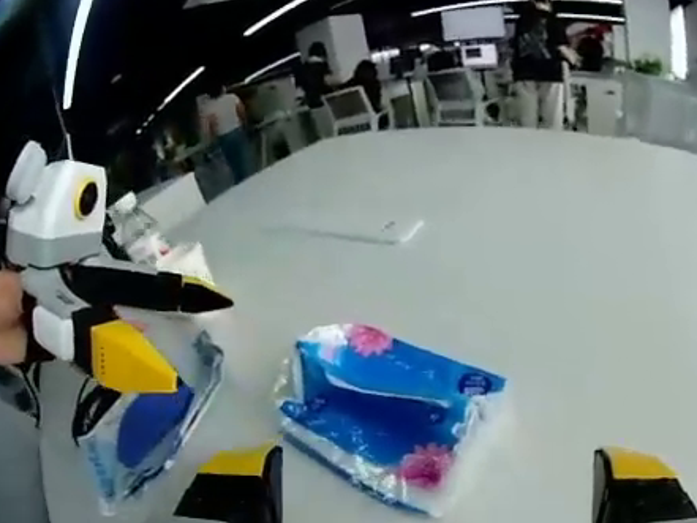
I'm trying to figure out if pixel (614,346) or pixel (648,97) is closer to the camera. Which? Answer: pixel (614,346)
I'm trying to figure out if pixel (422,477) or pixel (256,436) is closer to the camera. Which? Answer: pixel (422,477)
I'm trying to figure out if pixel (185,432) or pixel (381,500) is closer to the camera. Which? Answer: pixel (381,500)
